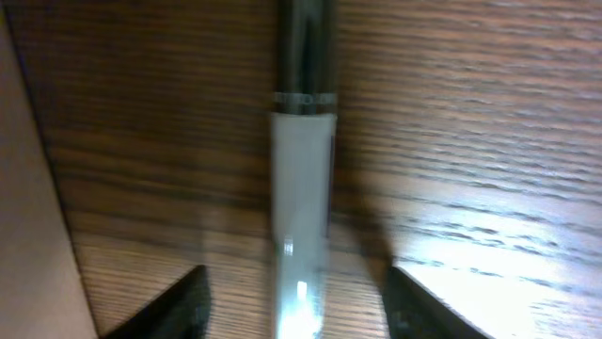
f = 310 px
Let me know the depth of the surface at (x=353, y=57).
8.0 centimetres
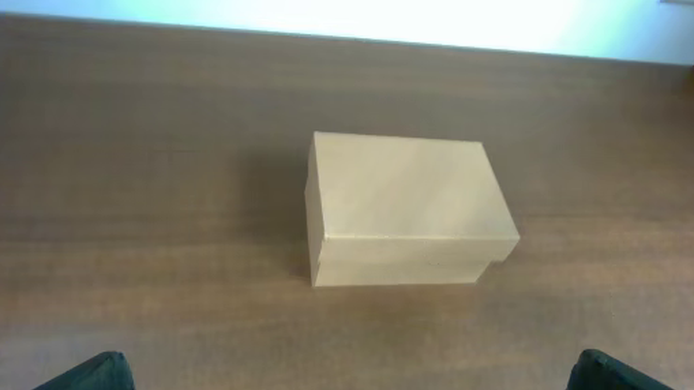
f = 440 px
Let me know the depth of the surface at (x=446, y=75).
76.9 centimetres
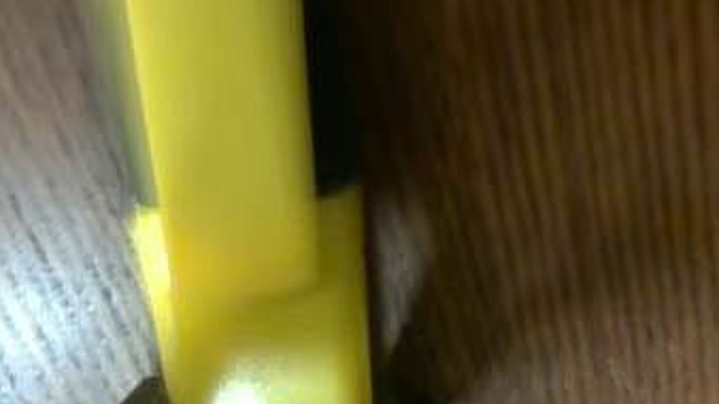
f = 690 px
Let me know the depth of the surface at (x=77, y=107).
7.8 centimetres
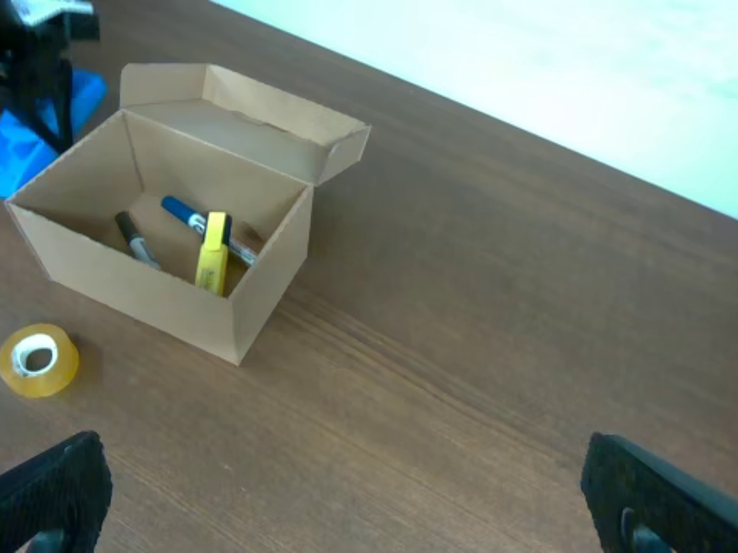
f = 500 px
Let me know the depth of the surface at (x=691, y=112).
57.6 centimetres
